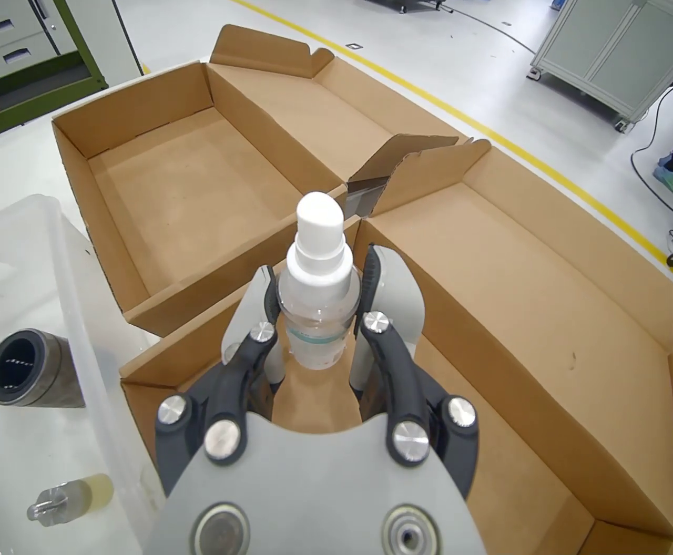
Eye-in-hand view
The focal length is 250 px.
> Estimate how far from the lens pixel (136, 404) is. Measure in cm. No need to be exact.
15 centimetres.
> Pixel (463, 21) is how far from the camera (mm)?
2326 millimetres.
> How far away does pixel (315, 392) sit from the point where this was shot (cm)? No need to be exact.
21 centimetres.
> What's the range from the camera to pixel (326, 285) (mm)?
94 millimetres.
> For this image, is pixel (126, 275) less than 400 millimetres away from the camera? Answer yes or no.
Yes.
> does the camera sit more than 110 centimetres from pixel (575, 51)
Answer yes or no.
Yes.
